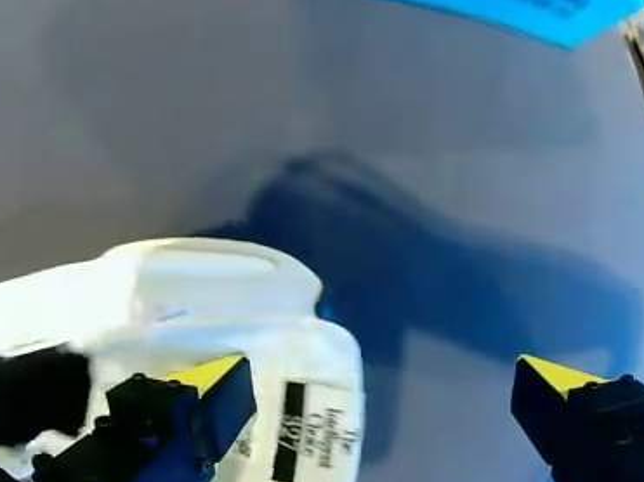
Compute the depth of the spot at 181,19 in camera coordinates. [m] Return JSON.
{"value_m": 0.203}
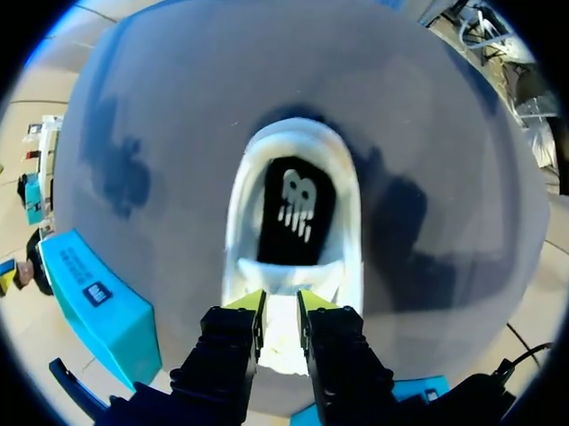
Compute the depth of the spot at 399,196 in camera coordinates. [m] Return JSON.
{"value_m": 0.187}
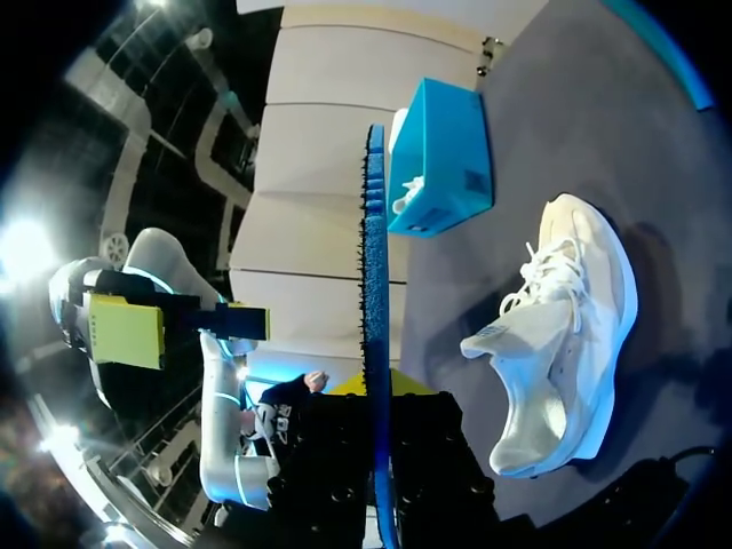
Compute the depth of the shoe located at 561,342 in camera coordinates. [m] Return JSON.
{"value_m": 0.138}
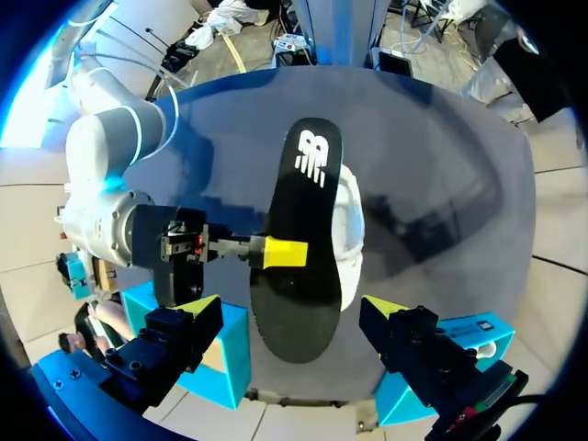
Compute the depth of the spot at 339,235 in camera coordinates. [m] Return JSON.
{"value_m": 0.324}
